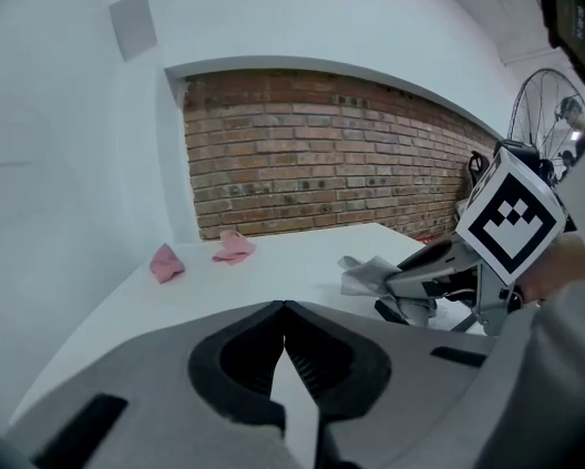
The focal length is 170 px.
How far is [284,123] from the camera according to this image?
62.9cm

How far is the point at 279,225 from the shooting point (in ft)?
2.52

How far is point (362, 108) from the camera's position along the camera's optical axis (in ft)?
2.21

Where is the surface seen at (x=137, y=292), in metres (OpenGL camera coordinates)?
(-0.320, -0.129, -0.263)

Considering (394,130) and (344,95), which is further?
(394,130)

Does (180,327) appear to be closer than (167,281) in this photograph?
Yes

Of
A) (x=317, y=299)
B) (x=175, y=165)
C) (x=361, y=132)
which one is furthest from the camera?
(x=361, y=132)

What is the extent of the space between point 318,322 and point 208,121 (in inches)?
31.03

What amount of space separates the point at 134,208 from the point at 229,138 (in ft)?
1.50

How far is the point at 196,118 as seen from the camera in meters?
0.54

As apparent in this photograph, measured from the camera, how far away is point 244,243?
0.46 metres

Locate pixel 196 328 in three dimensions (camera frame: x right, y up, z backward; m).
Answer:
(-0.046, -0.047, -0.069)

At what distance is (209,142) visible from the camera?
1.923 feet

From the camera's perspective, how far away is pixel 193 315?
0.23m

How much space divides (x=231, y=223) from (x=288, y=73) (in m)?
0.74

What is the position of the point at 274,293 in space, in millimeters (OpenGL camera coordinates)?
(-31, -104, -288)

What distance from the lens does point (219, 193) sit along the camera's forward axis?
26.13 inches

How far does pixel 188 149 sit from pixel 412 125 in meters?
1.21

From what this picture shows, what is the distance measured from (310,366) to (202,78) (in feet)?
3.05

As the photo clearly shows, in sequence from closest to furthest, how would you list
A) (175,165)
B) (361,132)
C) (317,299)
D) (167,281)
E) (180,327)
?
(180,327) < (317,299) < (167,281) < (175,165) < (361,132)

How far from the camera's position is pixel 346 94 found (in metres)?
0.64

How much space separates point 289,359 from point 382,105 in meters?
1.09
